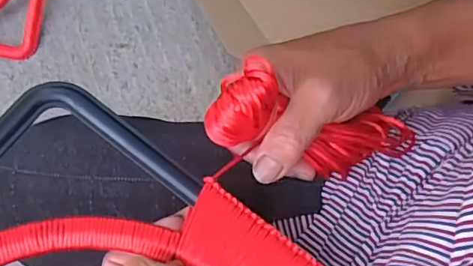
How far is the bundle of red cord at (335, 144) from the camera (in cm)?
30.9
